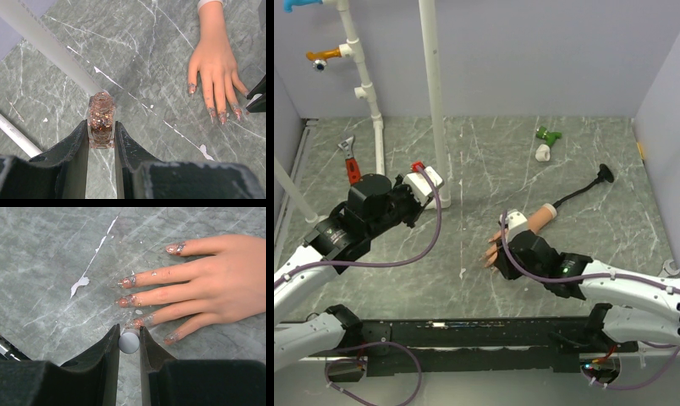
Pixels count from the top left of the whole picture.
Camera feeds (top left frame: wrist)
(1) Looking at the glitter bottle at (101, 112), how wide is it?
Solution: Probably around 0.018 m.
(2) How long is it, the glitter bottle at (101, 112)?
Solution: 0.045 m end to end.
